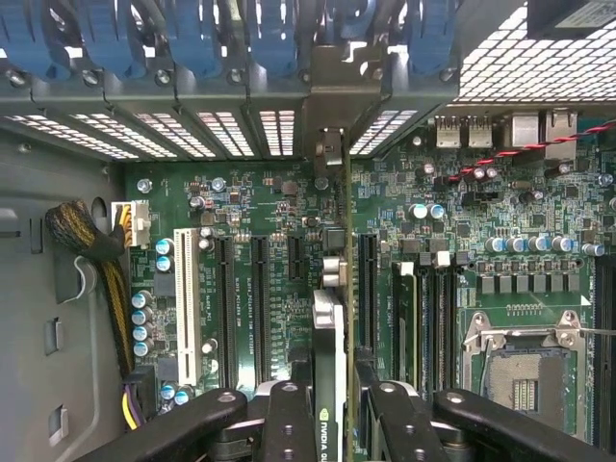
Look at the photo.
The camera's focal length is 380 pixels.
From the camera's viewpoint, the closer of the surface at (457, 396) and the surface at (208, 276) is the surface at (457, 396).
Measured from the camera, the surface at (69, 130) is 13.9 cm away.
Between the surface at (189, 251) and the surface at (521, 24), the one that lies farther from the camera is the surface at (189, 251).
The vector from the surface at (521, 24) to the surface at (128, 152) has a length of 16.9 cm.
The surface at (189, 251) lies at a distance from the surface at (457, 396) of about 15.1 cm.
